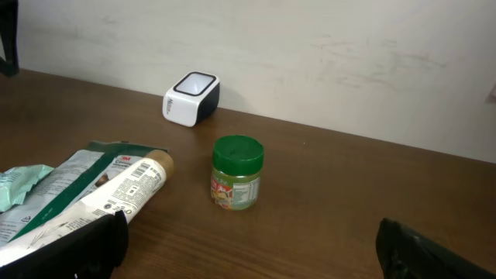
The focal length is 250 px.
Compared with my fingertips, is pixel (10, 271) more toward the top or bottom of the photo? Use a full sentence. Pixel (10, 271) is nearer the bottom of the photo than the fingertips.
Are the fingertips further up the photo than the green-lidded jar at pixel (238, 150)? No.
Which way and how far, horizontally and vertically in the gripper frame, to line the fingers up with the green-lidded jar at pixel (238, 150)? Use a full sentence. The alignment correction needed for the green-lidded jar at pixel (238, 150) in the gripper's own frame is 1.1 cm left and 7.5 cm down.
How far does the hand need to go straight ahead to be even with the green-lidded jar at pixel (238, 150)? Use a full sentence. For the fingertips to be even with the green-lidded jar at pixel (238, 150), the arm must advance 21.1 cm.
